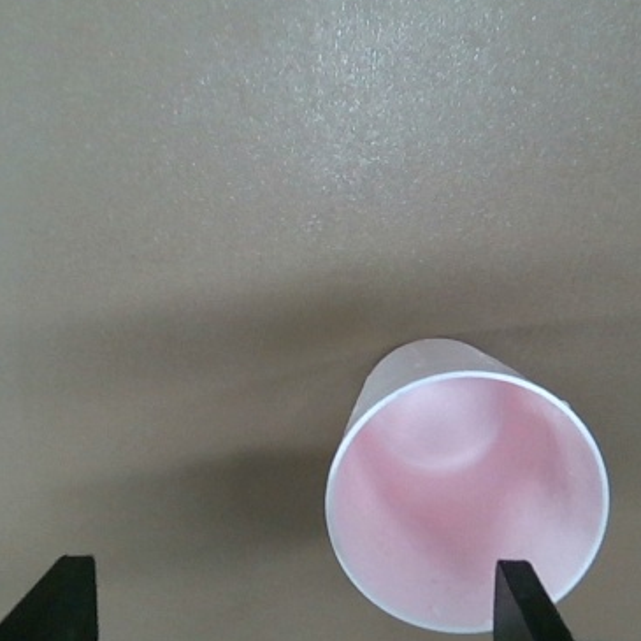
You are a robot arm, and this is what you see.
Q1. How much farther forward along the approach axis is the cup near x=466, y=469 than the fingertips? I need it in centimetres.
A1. about 9.1 centimetres

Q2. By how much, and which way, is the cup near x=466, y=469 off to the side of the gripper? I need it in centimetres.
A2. right 5.7 centimetres

